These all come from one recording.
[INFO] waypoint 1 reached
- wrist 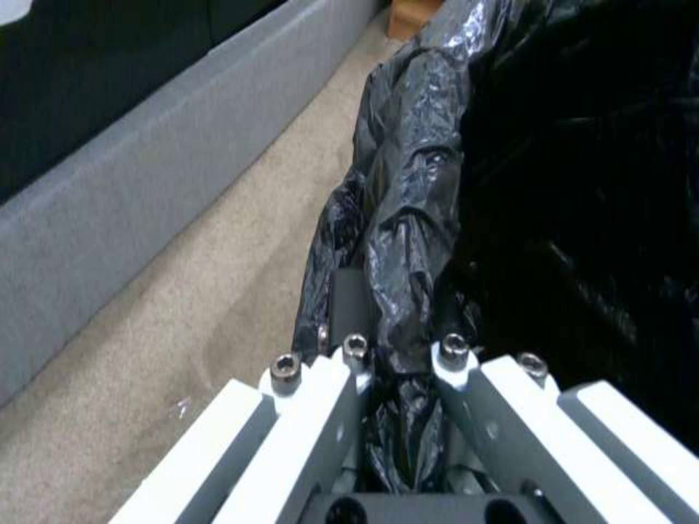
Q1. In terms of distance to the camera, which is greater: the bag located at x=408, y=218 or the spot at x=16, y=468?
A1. spot at x=16, y=468

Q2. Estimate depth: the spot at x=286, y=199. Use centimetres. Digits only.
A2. 68.1

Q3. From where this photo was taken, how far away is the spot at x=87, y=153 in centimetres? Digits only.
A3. 41.3

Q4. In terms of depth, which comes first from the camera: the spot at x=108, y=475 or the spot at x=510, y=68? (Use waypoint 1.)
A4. spot at x=510, y=68

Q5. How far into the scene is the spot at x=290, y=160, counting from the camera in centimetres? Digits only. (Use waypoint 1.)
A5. 73.9

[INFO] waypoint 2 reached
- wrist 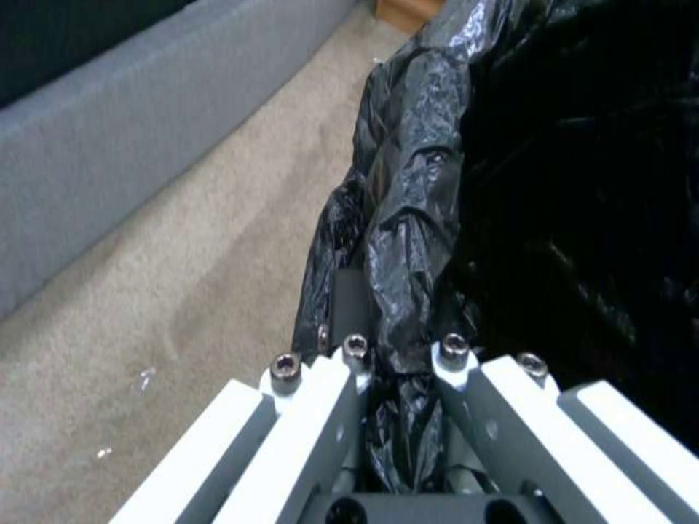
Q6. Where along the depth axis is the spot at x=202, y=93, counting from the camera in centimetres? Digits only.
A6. 57.5

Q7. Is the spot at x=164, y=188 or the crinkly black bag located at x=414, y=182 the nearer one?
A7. crinkly black bag located at x=414, y=182

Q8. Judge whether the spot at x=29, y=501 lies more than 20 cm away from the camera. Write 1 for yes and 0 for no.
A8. 1

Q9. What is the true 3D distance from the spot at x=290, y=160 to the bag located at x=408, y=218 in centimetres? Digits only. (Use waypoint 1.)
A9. 65.9

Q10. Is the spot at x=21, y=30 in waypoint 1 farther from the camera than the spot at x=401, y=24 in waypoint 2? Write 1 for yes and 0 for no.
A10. 0

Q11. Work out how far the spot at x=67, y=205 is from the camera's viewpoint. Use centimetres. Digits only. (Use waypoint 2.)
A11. 43.9

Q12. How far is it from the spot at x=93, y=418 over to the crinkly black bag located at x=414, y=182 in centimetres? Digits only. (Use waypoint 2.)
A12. 45.6

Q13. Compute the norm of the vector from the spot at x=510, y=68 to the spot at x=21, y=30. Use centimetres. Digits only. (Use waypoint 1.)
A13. 40.7

